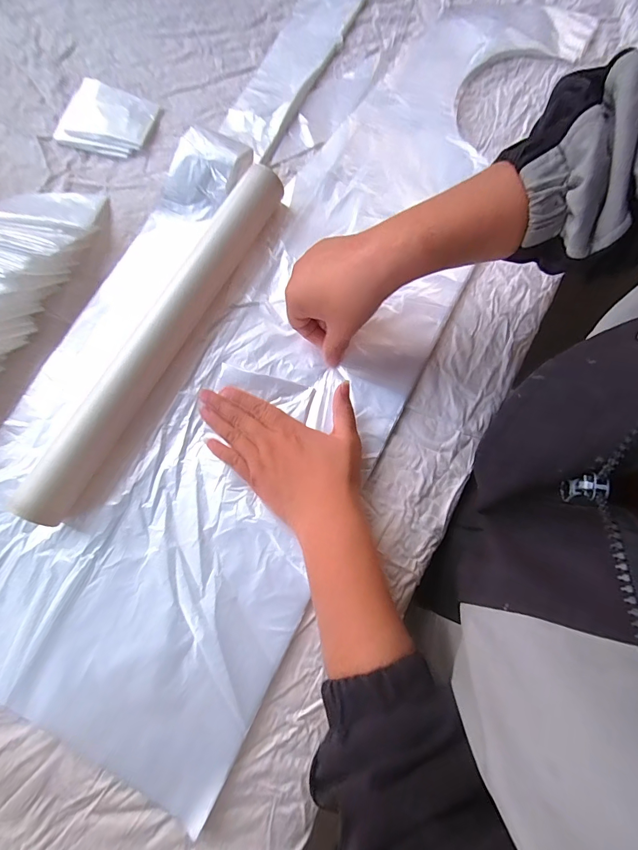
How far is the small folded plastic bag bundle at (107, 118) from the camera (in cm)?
41.4
